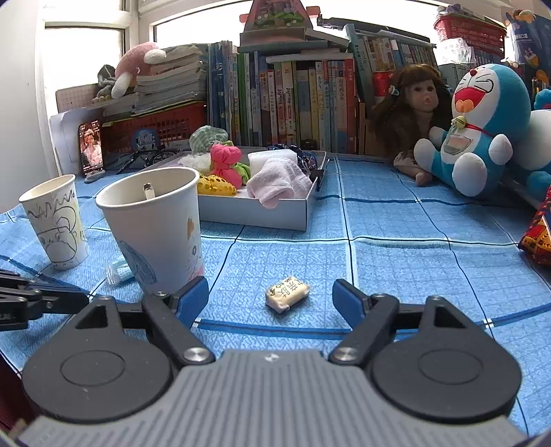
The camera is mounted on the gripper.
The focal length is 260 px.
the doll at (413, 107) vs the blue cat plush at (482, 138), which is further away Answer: The doll
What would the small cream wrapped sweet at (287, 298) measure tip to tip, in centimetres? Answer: Approx. 3.0 centimetres
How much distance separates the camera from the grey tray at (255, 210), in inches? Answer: Approx. 10.6 inches
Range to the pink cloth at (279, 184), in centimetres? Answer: Approx. 26.7 centimetres
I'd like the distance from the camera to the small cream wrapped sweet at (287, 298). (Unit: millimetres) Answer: Approx. 166 millimetres
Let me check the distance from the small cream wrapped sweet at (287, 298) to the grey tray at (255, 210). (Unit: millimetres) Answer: Approx. 123 millimetres
